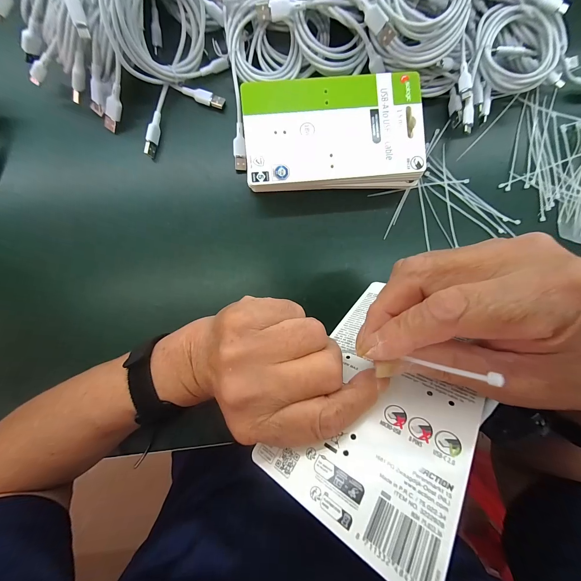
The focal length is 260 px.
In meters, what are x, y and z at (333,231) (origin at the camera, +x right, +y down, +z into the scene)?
(0.050, -0.068, 0.300)

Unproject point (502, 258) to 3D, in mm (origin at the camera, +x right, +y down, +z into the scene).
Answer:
(97, -15, 118)

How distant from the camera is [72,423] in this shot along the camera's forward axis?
0.20 metres

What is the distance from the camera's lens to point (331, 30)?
276 millimetres

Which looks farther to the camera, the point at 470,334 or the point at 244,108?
the point at 244,108

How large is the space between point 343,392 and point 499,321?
0.265 feet

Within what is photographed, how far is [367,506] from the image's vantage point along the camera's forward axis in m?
0.12

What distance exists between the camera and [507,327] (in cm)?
10.2

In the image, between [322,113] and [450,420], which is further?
[322,113]

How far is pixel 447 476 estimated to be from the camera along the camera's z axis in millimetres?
121

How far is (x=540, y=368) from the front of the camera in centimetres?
11.4

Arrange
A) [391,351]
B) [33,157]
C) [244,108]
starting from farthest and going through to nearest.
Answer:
[33,157] → [244,108] → [391,351]

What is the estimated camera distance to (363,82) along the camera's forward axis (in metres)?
0.26

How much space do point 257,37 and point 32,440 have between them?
16.51 inches

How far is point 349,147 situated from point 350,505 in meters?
0.28

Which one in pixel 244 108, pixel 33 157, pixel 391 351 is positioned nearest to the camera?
pixel 391 351

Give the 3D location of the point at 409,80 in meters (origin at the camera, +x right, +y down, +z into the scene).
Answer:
(0.117, -0.207, 0.256)

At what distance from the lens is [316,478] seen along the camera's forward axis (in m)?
0.13

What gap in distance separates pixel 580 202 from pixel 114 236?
521mm

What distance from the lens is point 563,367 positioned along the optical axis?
0.11m

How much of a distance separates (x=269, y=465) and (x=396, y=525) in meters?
0.07

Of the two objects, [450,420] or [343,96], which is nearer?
[450,420]

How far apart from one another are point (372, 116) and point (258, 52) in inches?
5.51
